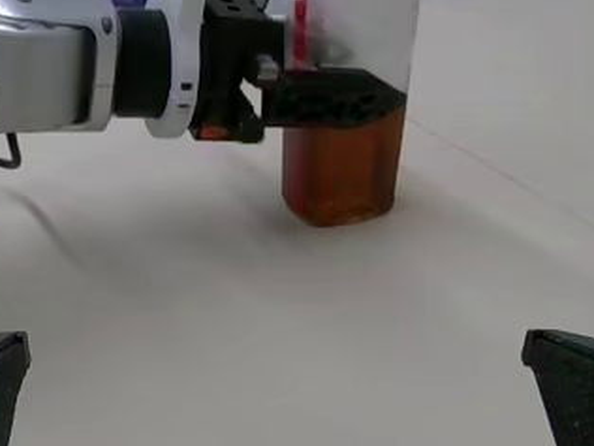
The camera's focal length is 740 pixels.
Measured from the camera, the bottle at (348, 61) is 35.4 centimeters away.
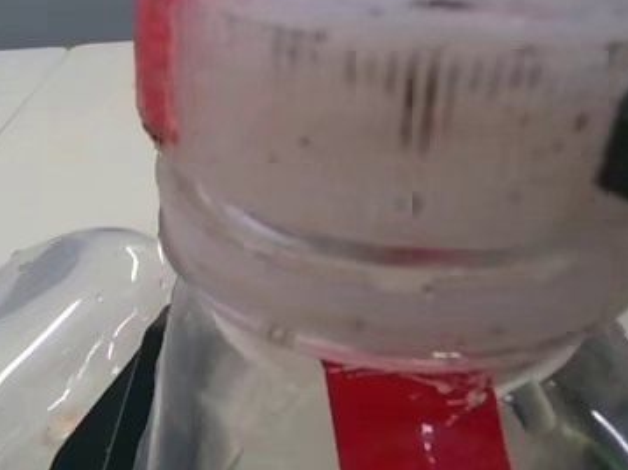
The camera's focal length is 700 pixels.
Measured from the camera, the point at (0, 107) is 47.5 centimeters away.
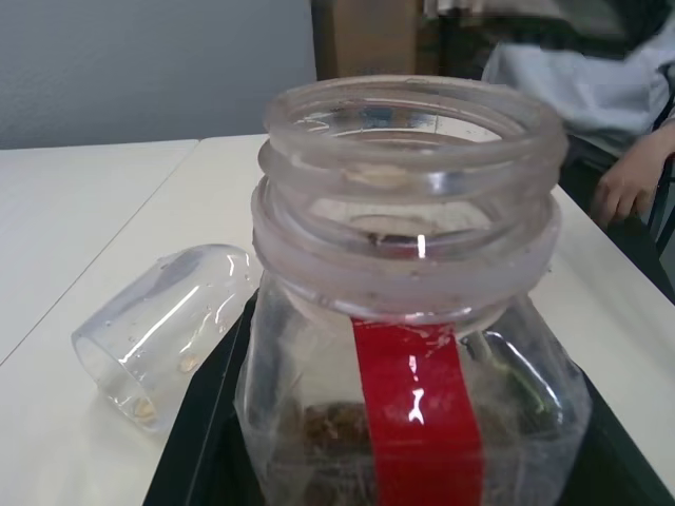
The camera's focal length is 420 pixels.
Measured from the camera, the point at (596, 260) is 29.7 centimeters away.
